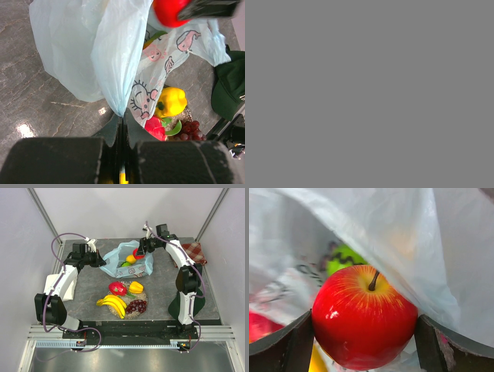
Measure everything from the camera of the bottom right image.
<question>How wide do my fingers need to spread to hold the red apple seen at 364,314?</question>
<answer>Just about 0.070 meters.</answer>
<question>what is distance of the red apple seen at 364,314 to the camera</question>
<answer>0.112 meters or so.</answer>
